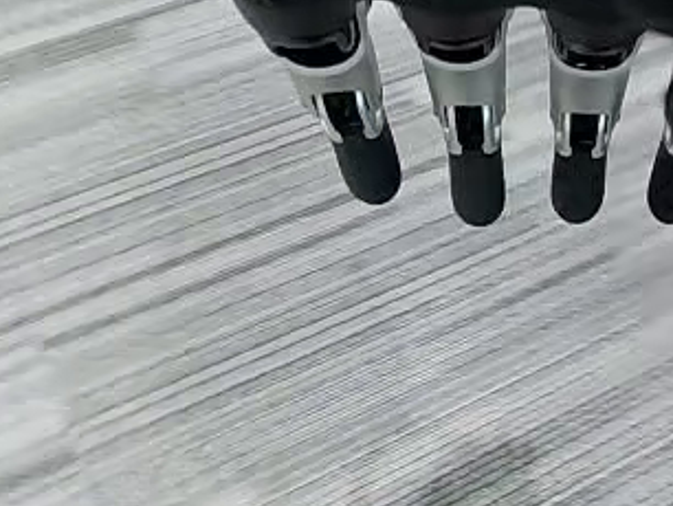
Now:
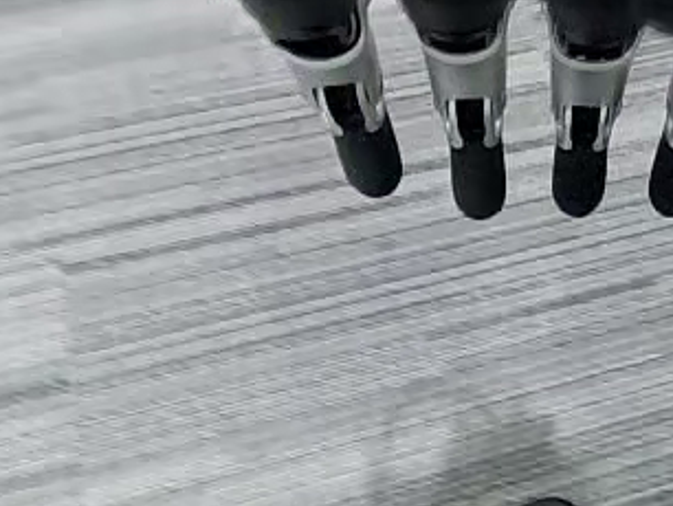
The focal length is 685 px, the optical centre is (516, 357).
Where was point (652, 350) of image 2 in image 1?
[626, 316]
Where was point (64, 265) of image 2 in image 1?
[44, 339]
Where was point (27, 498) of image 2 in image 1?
out of view
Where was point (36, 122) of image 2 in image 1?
out of view
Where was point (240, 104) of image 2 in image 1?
[186, 154]
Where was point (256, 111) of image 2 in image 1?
[203, 157]
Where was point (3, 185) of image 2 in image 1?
out of view
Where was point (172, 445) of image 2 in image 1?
[193, 493]
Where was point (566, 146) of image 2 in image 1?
on the gripper
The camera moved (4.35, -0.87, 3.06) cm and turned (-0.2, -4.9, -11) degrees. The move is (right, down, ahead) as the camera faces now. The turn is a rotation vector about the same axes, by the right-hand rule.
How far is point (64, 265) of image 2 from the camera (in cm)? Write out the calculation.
In image 1: (44, 339)
Lens distortion: small
Without the rotation = (44, 339) rotated by (0.2, 4.9, 11) degrees = (137, 258)
Shift in x = 137 - 64 = 73 px
Pixels from centre = 137 - 516 = -379 px
Depth = (focal length × move right - pixels from centre × move ahead) / shift = (685 × 4.35 - (-379) × 3.06) / 73 = (2979.75 - (-1159.74)) / 73 = 4139.49 / 73 = 56.7 cm
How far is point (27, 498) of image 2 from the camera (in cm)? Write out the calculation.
In image 1: out of view, so can't triangulate
Estimated depth ≈ 51.7 cm
